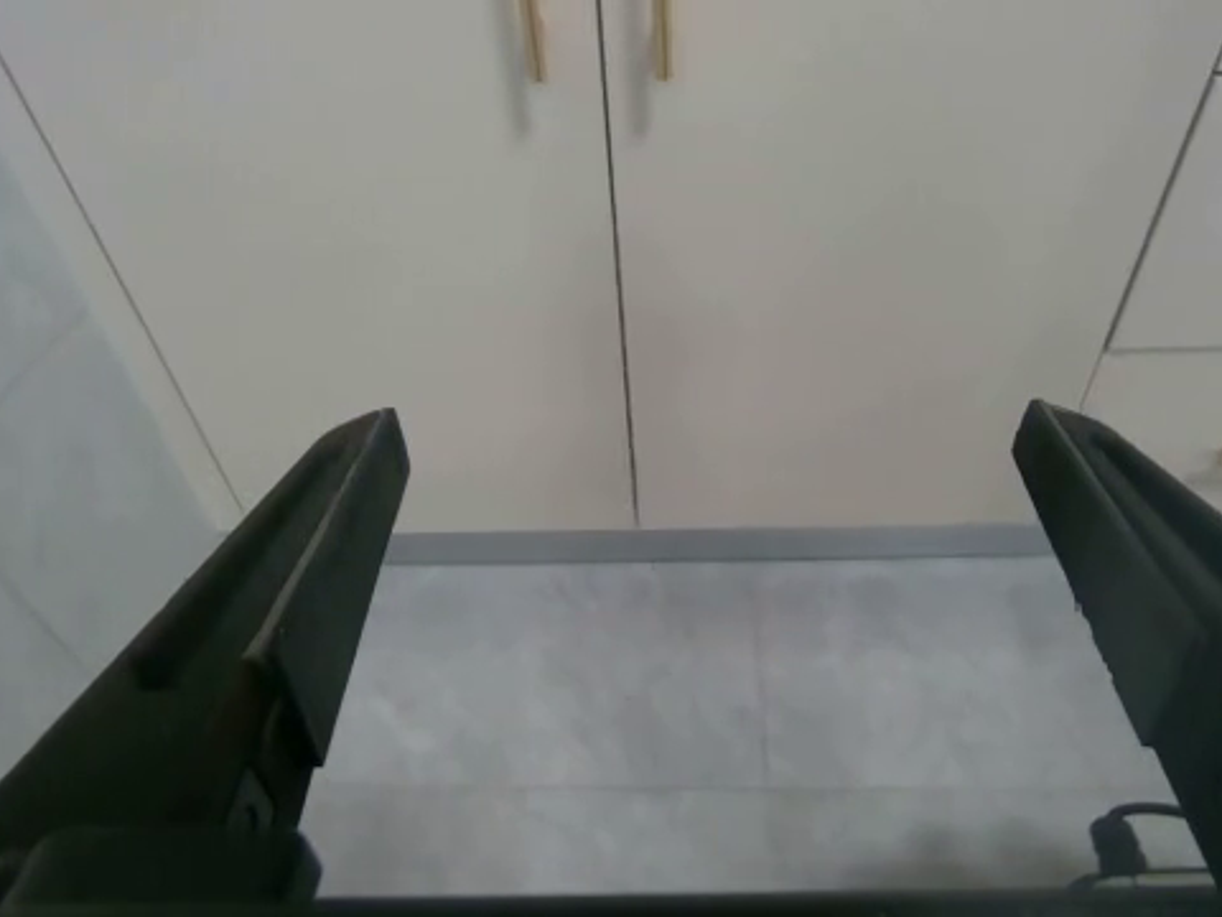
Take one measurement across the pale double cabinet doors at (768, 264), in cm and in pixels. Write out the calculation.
Physical size ~ 81.1 cm
Endpoints: (113, 264), (1131, 264)
Apparent size = 1131 - 113 = 1018 px
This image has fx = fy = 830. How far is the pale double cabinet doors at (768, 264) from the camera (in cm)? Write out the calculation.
Depth = focal length * physical size / apparent size = 830 * 81.1 / 1018 = 66.1 cm
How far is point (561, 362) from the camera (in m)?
0.714
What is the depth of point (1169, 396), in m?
0.733
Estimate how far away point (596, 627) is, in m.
0.899
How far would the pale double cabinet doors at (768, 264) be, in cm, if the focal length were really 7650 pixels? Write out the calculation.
Depth = focal length * physical size / apparent size = 7650 * 81.1 / 1018 = 609.4 cm
